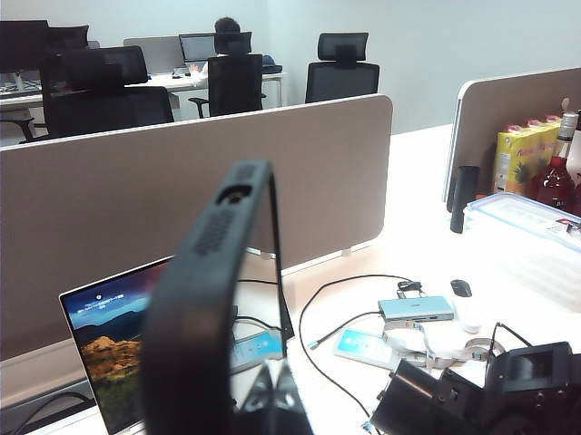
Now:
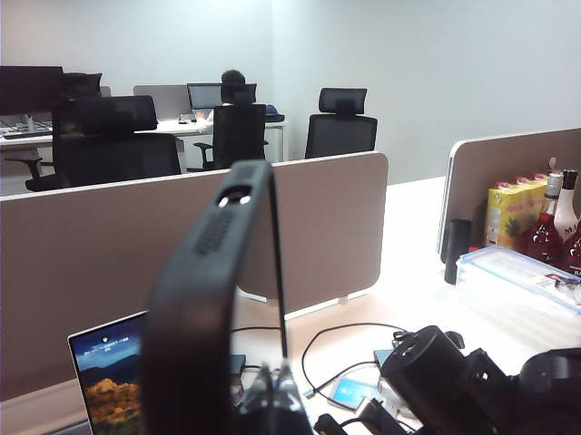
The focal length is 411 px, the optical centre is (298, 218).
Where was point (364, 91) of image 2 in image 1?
[365, 35]
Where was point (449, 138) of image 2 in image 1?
[457, 81]
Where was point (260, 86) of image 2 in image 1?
[254, 35]
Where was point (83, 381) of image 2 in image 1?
[79, 340]
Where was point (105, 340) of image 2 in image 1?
[99, 297]
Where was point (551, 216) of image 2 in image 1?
[563, 159]
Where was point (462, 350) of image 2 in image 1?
[469, 298]
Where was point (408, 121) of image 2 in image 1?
[412, 68]
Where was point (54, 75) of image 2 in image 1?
[39, 29]
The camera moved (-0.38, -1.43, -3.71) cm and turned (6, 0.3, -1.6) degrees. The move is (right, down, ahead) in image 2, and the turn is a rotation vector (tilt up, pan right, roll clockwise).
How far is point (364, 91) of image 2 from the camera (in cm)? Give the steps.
Same point in image 1: (365, 35)
Lens distortion: small
With the camera's turn undone = (365, 35) rotated by (-6, -0.3, 1.6) degrees = (365, 86)
Shift in y = 86 − 91 = -5 px, too small to triangulate
Depth ≈ 255.4 cm
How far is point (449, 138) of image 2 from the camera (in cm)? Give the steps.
Same point in image 1: (457, 81)
Lens distortion: small
With the camera's turn undone = (457, 81) rotated by (-6, -0.3, 1.6) degrees = (453, 132)
Shift in y = 132 − 138 = -6 px, too small to triangulate
Depth ≈ 287.2 cm
